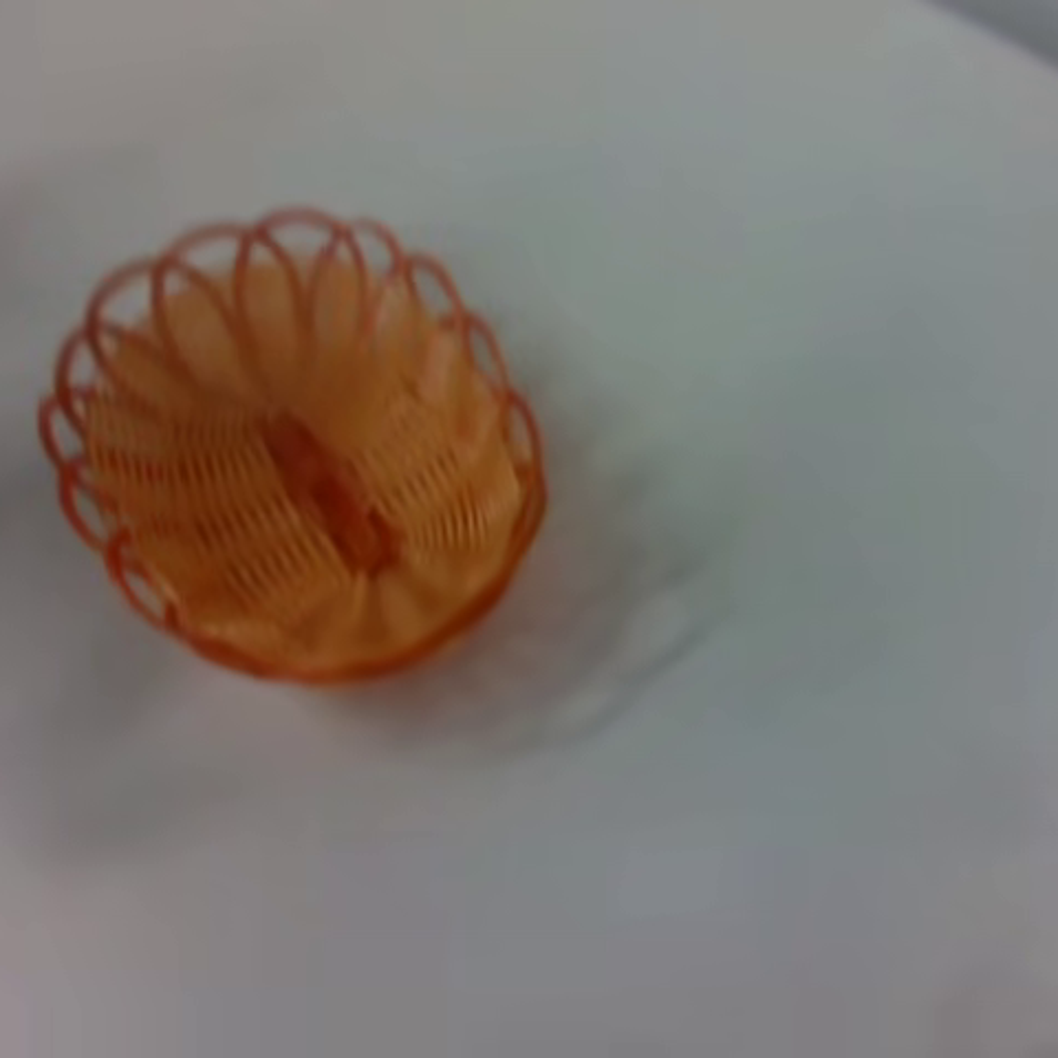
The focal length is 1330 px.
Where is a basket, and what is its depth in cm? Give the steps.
Pixel: (289, 435)
Edges: (98, 550), (496, 351)
Apparent size = sqrt((496 - 98)^2 + (550 - 351)^2) = 445 px
Real size: about 13.7 cm
Depth = focal length * real size / apparent size = 1330 * 13.7 / 445 = 40.9 cm
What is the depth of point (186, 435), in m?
0.425
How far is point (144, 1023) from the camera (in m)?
0.328
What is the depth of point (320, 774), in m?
0.360
